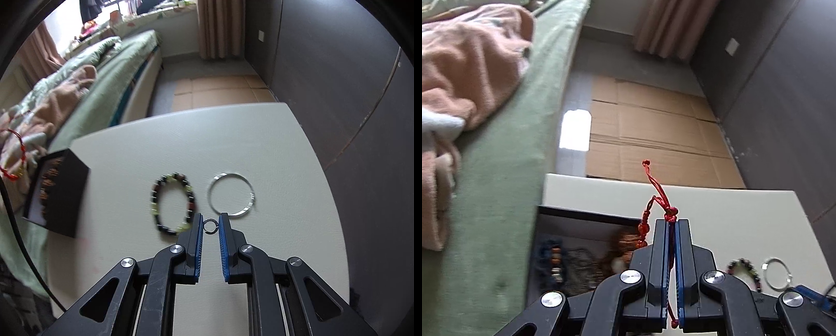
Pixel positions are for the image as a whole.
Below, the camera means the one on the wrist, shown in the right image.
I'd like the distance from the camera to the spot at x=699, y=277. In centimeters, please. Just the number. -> 7.5
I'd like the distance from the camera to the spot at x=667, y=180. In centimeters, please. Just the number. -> 97.5
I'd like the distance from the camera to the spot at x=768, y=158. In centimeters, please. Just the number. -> 92.8
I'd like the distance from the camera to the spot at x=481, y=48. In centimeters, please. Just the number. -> 33.4
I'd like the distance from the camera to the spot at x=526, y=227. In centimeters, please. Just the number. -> 26.7
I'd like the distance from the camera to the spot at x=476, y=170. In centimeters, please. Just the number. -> 28.7
